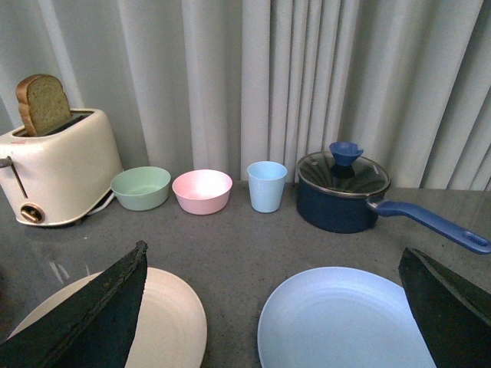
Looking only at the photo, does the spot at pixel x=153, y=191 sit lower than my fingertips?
No.
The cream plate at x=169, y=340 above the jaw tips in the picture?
No.
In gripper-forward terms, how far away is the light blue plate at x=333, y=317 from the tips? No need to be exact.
18 cm from the fingertips.
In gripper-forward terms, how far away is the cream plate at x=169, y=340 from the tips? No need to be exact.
14 cm from the fingertips.
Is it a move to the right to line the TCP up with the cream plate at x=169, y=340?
no
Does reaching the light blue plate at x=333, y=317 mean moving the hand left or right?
For the light blue plate at x=333, y=317, it's right.
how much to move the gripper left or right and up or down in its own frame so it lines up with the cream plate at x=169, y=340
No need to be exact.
The alignment correction needed for the cream plate at x=169, y=340 in the tool frame is 10 cm to the left and 26 cm down.
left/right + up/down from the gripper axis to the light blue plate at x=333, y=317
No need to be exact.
Shift 10 cm to the right and 27 cm down.
